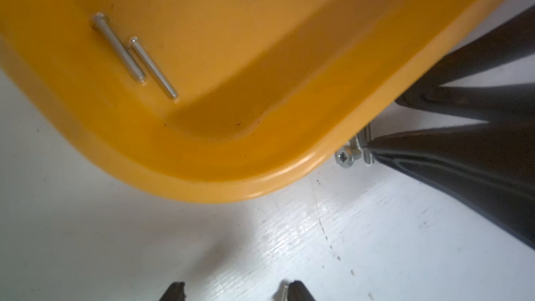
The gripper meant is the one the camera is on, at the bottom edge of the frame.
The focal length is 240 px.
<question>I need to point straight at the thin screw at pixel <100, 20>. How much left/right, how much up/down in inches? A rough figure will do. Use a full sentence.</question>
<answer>Lining the jaws up with the thin screw at pixel <100, 20> requires a translation of 3 inches left and 4 inches up.</answer>
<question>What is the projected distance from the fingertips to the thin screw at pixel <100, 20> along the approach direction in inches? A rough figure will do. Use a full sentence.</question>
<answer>The approach depth from the fingertips to the thin screw at pixel <100, 20> is about 3 inches.</answer>
